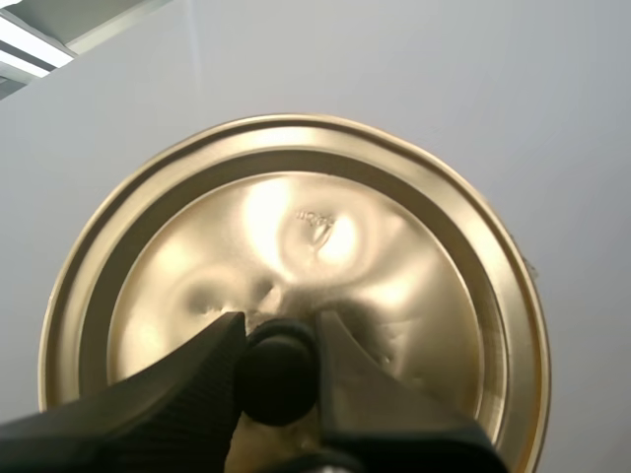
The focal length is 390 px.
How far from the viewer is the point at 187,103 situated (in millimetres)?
302

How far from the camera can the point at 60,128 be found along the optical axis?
0.301m

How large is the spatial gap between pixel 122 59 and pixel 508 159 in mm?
317

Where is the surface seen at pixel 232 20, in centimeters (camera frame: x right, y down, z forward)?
(-7.4, -17.6, 31.0)

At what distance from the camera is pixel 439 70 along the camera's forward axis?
304 mm

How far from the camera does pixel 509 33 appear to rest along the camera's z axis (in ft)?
1.003

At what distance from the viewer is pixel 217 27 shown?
0.309 m

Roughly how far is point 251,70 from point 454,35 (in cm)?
16.5

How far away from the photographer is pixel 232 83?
0.304 metres

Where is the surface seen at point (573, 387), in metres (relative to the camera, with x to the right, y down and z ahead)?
(0.192, 0.117, 0.291)

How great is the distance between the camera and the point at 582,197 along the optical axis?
29.5 cm

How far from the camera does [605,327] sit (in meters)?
0.296

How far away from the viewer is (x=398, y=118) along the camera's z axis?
0.300 m

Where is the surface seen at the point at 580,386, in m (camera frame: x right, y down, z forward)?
(0.199, 0.117, 0.292)

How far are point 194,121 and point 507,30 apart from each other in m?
0.261

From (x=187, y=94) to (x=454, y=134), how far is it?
213 millimetres

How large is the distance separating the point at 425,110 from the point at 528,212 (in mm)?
113

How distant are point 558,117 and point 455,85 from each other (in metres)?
0.085
